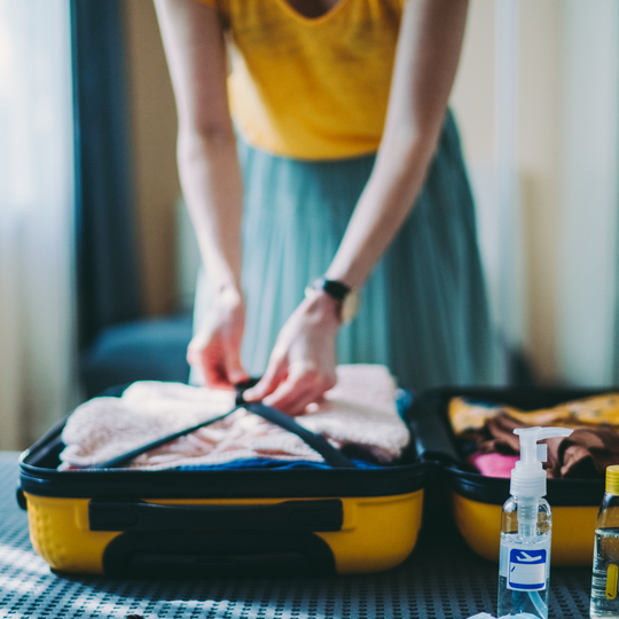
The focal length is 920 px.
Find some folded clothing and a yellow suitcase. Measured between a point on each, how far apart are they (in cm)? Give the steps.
Folded clothing: pixel (239, 430), depth ≈ 94.4 cm
Yellow suitcase: pixel (220, 517), depth ≈ 81.6 cm
Gap across the image ≈ 6.1 cm
Depth gap = 94.4 − 81.6 = 12.8 cm
Straight-line distance = √(gap across the image² + depth gap²) = √(6.1² + 12.8²) = 14.2 cm
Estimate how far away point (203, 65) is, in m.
1.272
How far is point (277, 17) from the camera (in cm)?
125.7
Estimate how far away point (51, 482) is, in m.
0.827
